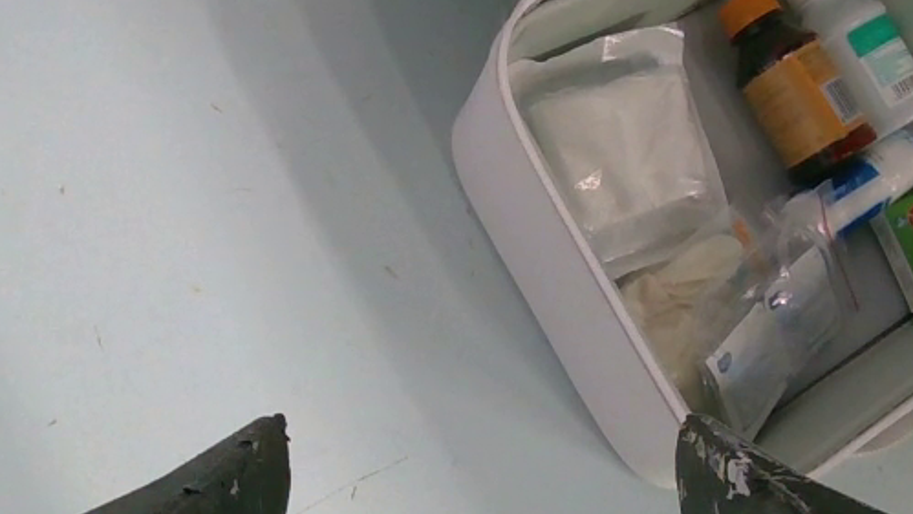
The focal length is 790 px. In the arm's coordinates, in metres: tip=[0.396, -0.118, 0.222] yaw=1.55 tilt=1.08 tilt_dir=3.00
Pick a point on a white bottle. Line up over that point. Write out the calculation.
White bottle: pixel (846, 19)
Going straight down, the gripper lands at: (380, 470)
Gap right in the picture ≈ 0.226 m
Gap up in the picture ≈ 0.225 m
Picture right, in the arm's axes = (cos(yaw), sin(yaw)) = (cos(1.55), sin(1.55)) = (0.021, 1.000)
Picture up, in the arm's axes = (-sin(yaw), cos(yaw)) = (-1.000, 0.021)
Move = gap right × picture right + gap up × picture up = 0.226 × (0.021, 1.000) + 0.225 × (-1.000, 0.021) = (-0.220, 0.231) m
New position = tip + move = (0.396, -0.118) + (-0.220, 0.231) = (0.176, 0.113) m
Distance to move = √((-0.220)² + 0.231²) = 0.319 m
Lined up before the move (within 0.02 m)? 0.319 ≥ 0.02, so no
